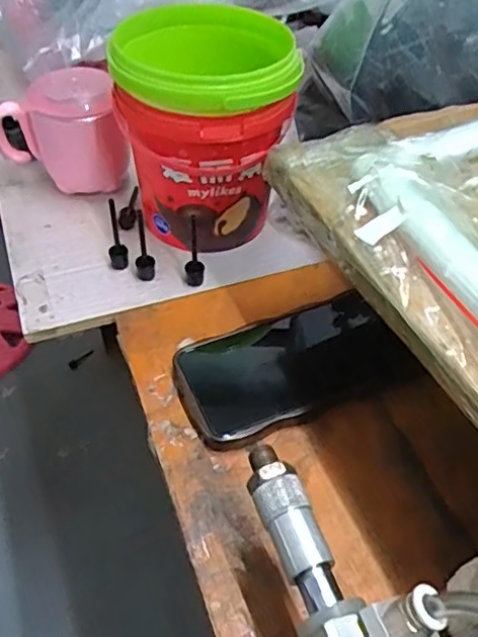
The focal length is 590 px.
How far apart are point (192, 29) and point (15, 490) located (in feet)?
3.120

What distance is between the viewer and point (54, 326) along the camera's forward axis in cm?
43.4

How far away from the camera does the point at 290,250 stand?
491 mm

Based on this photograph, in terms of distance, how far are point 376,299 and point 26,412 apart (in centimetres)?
109.8

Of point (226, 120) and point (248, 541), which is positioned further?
point (226, 120)

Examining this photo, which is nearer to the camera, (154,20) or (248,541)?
(248,541)

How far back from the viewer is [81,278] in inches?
18.30

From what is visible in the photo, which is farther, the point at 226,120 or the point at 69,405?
the point at 69,405

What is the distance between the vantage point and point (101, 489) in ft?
3.651

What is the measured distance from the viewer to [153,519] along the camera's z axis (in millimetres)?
1072

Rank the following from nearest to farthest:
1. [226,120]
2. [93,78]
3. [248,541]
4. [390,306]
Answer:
[390,306] → [248,541] → [226,120] → [93,78]

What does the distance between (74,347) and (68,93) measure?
34.62 inches

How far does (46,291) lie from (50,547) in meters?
0.767

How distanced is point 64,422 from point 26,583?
0.981 ft

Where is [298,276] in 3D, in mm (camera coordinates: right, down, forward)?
(47, -34, 469)

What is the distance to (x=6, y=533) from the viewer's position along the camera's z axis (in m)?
1.084

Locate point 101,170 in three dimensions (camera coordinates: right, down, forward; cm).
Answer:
(-12.1, -13.1, 51.9)

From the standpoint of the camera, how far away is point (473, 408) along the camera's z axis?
0.236m

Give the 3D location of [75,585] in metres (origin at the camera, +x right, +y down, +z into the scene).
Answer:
(-0.279, 0.456, 1.029)

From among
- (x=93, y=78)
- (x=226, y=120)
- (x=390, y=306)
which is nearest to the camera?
(x=390, y=306)

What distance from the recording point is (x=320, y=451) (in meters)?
0.364

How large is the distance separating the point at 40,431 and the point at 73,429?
0.249ft

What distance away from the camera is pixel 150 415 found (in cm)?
38.0
